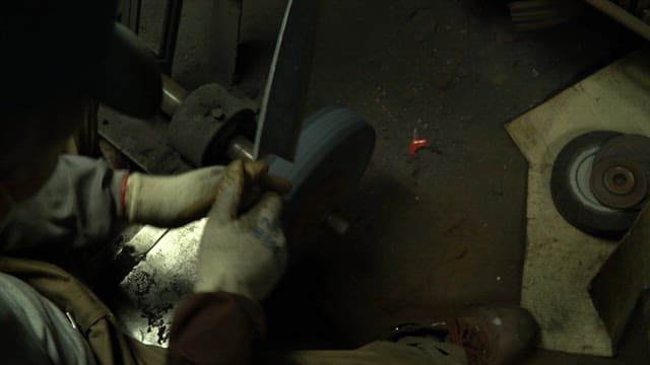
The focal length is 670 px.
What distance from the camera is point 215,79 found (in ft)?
7.75

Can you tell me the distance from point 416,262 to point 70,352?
4.13ft

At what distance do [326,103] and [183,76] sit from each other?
1.79ft

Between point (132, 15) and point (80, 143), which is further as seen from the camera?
point (132, 15)

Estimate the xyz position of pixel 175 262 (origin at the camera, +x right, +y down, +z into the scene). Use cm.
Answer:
(-40, 21, 176)

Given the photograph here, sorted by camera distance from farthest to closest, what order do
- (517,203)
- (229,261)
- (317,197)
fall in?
(517,203) → (317,197) → (229,261)

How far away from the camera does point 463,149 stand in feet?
7.67

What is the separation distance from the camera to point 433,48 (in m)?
2.46

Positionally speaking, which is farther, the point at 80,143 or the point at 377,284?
the point at 377,284

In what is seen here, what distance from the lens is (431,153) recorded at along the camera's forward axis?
7.69ft

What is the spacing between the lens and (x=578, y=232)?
218cm

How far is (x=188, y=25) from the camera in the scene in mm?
2555

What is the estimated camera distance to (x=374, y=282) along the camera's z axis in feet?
7.16

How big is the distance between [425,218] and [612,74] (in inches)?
32.7

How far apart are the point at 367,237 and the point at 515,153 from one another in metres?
0.60

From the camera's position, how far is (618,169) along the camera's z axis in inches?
81.1

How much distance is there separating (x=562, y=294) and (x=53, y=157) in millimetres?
1715

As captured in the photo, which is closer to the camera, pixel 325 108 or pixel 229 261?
pixel 229 261

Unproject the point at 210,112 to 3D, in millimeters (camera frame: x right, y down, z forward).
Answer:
(-299, -185, 1751)

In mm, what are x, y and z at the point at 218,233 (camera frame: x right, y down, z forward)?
(-220, 107, 1390)

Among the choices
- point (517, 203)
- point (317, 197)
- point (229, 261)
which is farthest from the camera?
point (517, 203)

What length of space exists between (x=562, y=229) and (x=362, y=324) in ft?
2.38

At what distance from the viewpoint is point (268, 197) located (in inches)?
56.9
